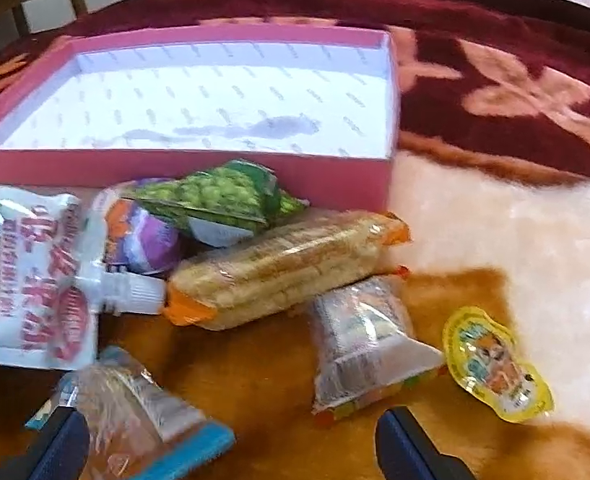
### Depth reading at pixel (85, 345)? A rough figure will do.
15 centimetres

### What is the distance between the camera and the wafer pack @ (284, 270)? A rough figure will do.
15 centimetres

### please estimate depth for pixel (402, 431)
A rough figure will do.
10 centimetres

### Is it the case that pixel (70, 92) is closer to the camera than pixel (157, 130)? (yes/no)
no

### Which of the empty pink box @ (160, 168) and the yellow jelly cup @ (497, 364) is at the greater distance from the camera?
the empty pink box

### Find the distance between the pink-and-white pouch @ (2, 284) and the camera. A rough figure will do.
13 centimetres

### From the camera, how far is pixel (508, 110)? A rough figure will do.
29 centimetres

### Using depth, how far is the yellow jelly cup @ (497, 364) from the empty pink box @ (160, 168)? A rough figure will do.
17 centimetres

